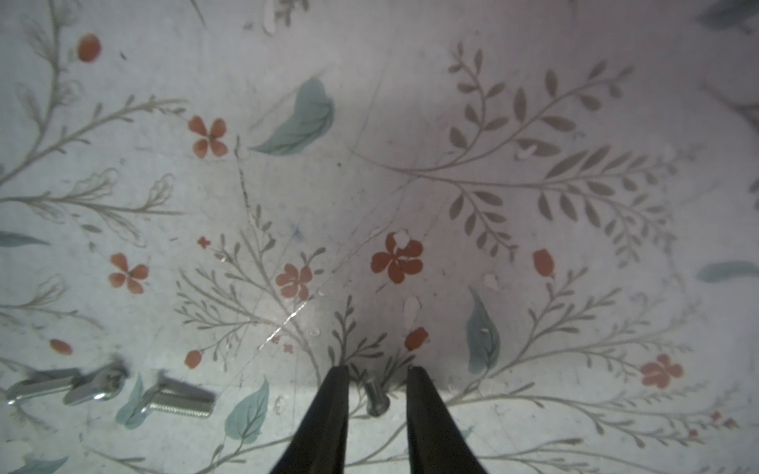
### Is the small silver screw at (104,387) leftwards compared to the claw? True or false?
True

